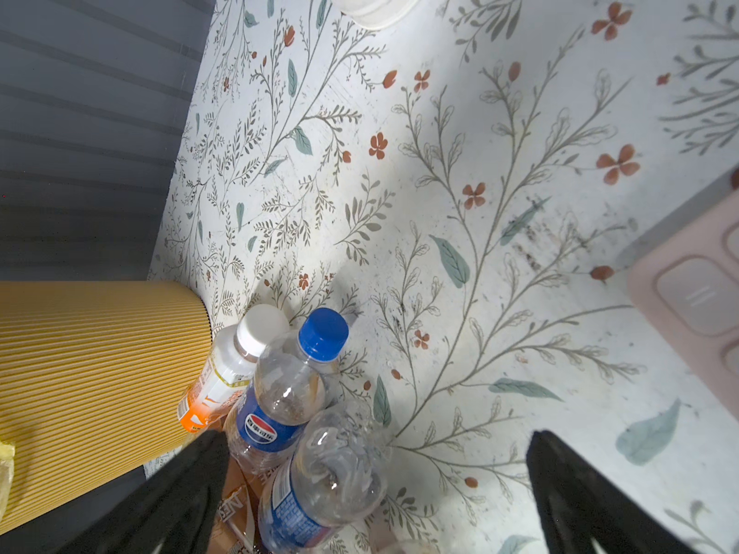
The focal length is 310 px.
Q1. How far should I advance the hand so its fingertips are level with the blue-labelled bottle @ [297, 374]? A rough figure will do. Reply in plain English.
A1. Around 101 millimeters forward.

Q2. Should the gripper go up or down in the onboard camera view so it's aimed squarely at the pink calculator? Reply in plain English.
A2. Camera frame says up.

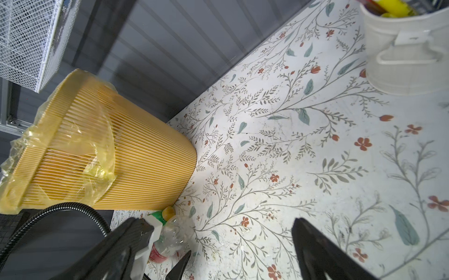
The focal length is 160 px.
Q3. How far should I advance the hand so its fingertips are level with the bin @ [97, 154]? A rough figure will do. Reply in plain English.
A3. Around 159 millimeters forward.

